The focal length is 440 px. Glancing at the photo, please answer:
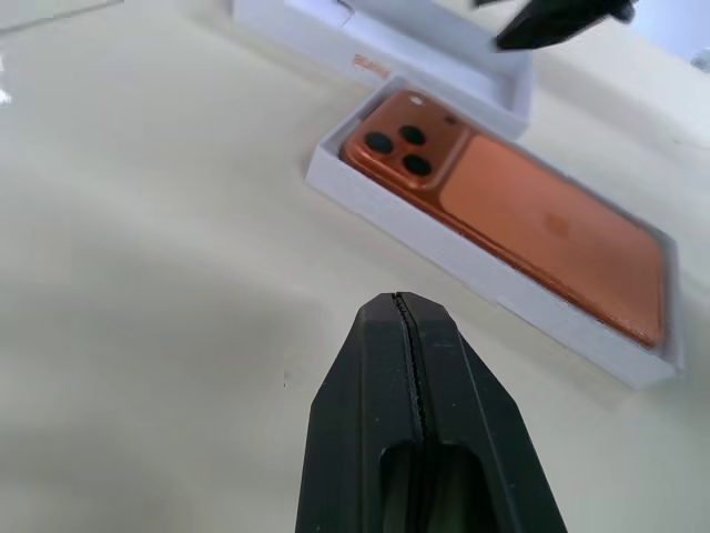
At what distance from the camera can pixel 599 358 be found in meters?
0.19

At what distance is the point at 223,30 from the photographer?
0.25 meters

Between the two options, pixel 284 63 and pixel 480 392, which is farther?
pixel 284 63

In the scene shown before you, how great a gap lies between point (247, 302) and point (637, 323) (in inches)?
6.08

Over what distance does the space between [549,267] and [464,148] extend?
70 millimetres

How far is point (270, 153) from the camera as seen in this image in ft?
0.65

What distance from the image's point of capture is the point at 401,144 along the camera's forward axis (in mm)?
191

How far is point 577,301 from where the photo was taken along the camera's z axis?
6.88 inches

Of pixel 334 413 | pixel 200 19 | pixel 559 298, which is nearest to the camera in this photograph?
pixel 334 413

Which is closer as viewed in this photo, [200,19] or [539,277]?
[539,277]

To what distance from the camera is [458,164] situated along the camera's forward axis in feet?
0.65

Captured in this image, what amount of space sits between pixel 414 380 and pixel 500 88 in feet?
1.01

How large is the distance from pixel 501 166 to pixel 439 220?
60 mm

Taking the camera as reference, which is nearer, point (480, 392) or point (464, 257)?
point (480, 392)

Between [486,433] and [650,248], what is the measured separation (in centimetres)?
20.7

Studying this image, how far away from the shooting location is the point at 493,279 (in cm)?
18.2

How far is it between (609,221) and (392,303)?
18.2 centimetres

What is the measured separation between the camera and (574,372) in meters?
0.19

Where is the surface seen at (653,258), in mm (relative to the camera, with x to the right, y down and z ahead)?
(146, -5, 211)

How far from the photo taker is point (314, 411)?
0.210 ft

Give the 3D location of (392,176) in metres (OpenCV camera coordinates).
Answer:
(0.015, -0.038, 0.178)

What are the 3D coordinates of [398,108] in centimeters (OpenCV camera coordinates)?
(2.1, -7.7, 20.9)

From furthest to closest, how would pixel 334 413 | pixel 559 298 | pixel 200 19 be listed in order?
pixel 200 19 → pixel 559 298 → pixel 334 413
